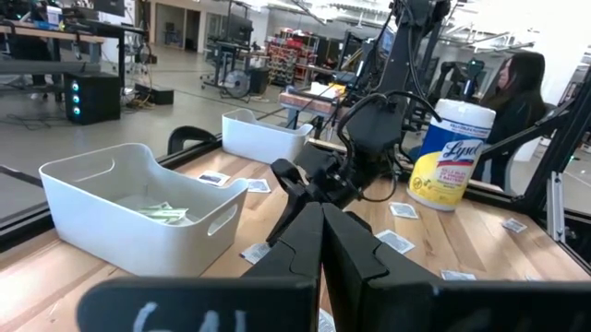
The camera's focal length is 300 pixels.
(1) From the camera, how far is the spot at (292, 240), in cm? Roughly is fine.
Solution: 8 centimetres
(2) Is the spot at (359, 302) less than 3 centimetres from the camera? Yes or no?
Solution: no
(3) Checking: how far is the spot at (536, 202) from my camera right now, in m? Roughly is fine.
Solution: 0.67 metres
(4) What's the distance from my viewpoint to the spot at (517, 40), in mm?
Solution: 3821 millimetres
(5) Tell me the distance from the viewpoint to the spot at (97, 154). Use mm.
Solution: 377 millimetres
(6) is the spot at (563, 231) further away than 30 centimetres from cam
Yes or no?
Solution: yes
